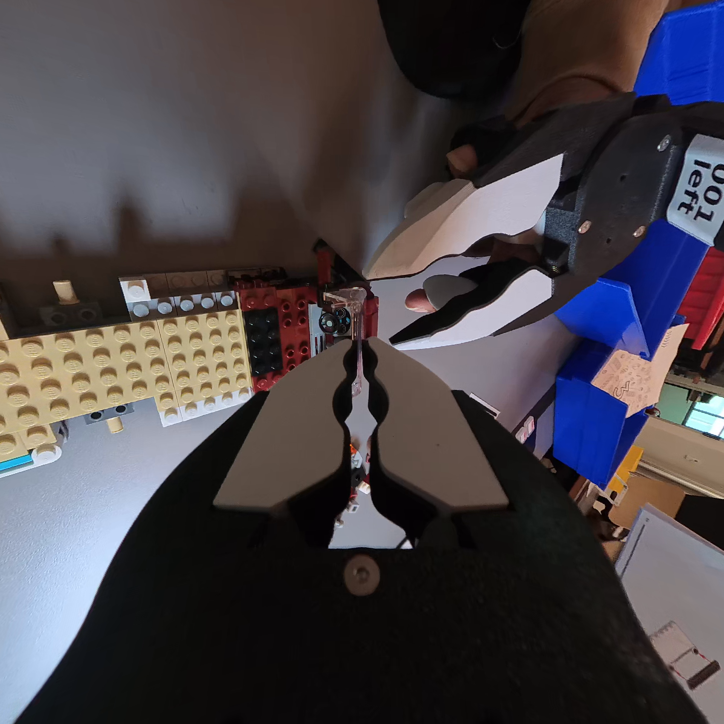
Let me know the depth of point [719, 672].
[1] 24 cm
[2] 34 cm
[1]
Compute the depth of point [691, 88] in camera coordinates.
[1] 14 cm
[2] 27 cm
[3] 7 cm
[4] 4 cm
[2]
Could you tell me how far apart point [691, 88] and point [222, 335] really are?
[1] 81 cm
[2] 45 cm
[2]
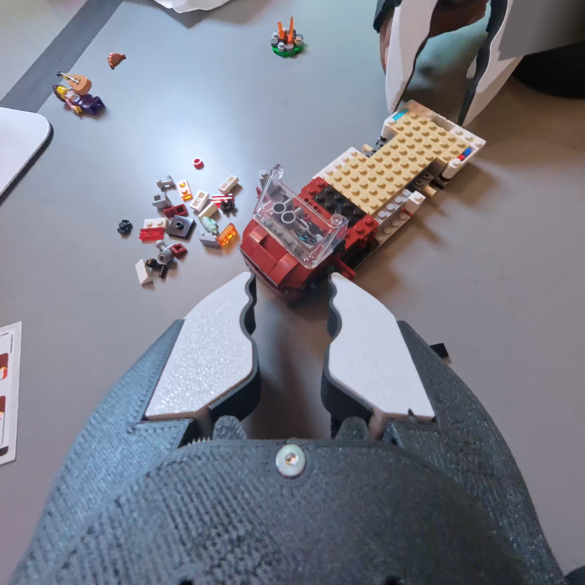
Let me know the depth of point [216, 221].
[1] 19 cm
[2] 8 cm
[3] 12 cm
[1]
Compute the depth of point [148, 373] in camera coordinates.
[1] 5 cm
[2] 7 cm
[2]
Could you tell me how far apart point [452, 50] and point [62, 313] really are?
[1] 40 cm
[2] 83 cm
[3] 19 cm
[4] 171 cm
[1]
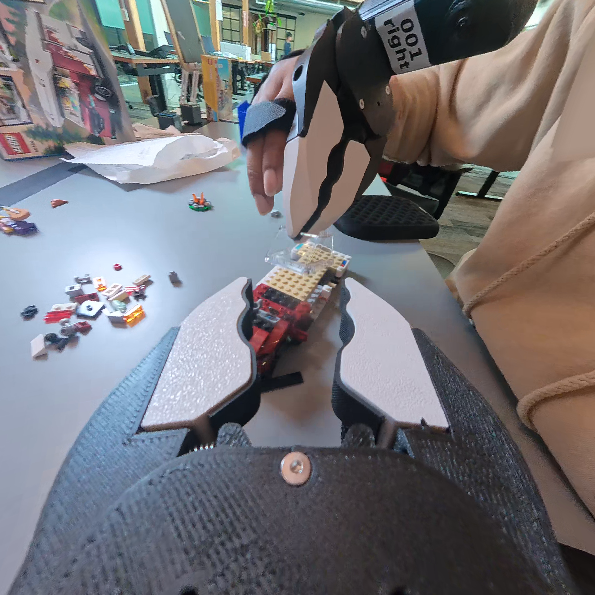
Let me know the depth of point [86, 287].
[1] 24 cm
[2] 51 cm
[1]
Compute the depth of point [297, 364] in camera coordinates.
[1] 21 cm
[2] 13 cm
[1]
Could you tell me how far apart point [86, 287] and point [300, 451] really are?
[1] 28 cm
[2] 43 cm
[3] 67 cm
[1]
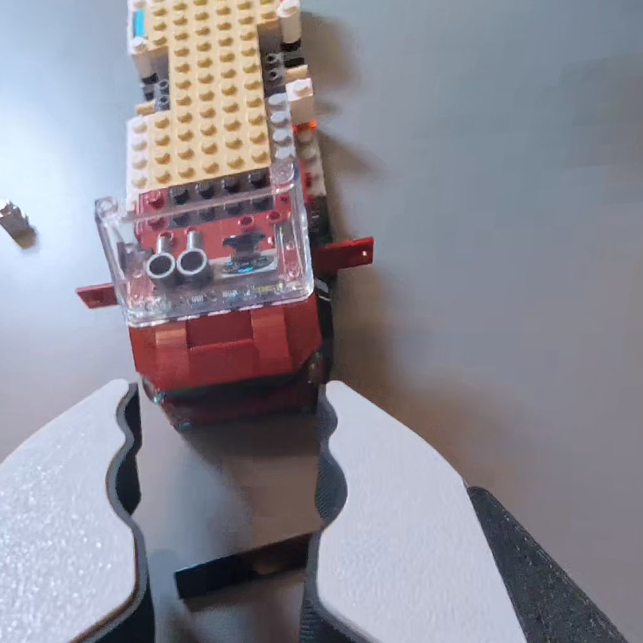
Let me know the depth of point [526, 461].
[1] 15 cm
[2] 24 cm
[1]
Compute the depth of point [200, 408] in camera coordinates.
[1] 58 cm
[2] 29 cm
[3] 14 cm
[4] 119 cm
[3]
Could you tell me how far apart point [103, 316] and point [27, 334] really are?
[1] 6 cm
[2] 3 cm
[2]
